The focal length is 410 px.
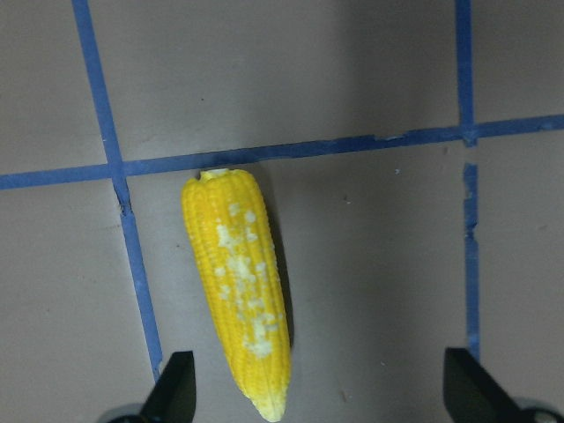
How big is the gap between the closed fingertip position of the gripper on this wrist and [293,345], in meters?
0.153

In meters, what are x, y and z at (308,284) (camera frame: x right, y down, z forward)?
(0.018, 0.051, 0.296)

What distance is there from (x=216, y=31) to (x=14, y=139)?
151 millimetres

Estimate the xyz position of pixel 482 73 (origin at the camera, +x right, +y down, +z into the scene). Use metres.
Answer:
(0.128, -0.090, 0.264)

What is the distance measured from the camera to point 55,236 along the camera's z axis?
28.4 cm

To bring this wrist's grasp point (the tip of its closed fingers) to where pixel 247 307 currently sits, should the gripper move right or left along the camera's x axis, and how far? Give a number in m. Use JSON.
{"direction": "left", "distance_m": 0.035}

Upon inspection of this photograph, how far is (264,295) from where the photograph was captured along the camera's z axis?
0.824 ft

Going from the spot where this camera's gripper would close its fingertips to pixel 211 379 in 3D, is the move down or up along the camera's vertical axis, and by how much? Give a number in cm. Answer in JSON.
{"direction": "down", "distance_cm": 7.0}

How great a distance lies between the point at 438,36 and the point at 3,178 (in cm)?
30.0

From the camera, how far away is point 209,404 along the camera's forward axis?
319mm

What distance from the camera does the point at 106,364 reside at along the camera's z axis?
30.8 cm

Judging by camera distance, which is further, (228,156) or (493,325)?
(493,325)

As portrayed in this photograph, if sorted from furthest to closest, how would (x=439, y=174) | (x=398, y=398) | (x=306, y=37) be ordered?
(x=398, y=398) → (x=439, y=174) → (x=306, y=37)

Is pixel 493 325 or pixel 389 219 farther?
pixel 493 325

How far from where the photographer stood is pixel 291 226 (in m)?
0.286

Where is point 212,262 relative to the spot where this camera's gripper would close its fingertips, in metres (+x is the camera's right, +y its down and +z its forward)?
(-0.055, -0.028, 0.083)

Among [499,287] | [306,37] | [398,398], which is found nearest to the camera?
[306,37]

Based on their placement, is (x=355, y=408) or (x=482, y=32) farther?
(x=355, y=408)

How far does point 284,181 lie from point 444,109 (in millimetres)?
116

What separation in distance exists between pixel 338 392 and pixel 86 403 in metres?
0.196

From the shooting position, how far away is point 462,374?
0.129 m

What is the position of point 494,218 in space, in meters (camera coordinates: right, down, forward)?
(0.148, 0.004, 0.287)

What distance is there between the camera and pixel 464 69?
0.263 m

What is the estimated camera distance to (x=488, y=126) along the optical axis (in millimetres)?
272

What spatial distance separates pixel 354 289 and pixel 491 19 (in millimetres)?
199

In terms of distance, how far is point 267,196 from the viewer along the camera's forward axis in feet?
0.920

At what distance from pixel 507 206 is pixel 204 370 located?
0.251 meters
